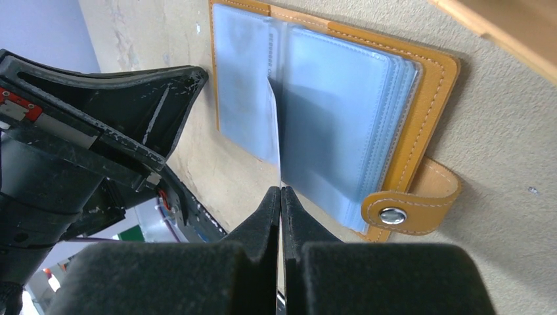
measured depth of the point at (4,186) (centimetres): 15.3
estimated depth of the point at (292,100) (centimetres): 15.2
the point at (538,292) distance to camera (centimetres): 10.6
